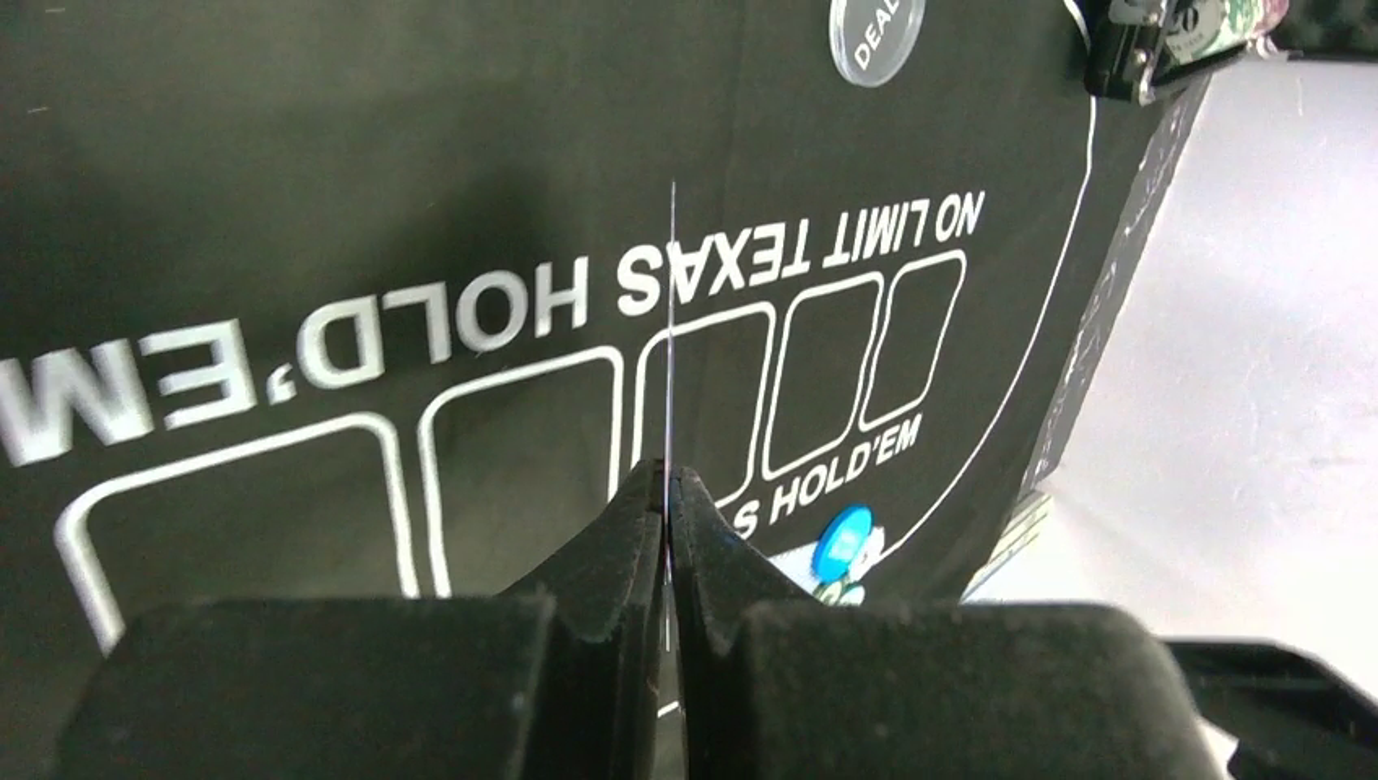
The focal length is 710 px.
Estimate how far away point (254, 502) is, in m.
0.172
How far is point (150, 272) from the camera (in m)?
0.139
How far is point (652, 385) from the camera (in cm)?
25.3
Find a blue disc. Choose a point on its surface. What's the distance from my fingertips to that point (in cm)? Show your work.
Where the fingertips would meet: pixel (664, 480), depth ≈ 14.9 cm
Blue disc: pixel (849, 528), depth ≈ 41.4 cm
Forward = object depth - fingertip depth = 41.4 - 14.9 = 26.5 cm
Right of the fingertips ≈ 10.4 cm
Down from the fingertips ≈ 6.0 cm
Total distance = sqrt(forward^2 + right^2 + down^2) = sqrt(26.5^2 + 10.4^2 + 6.0^2) = 29.1 cm
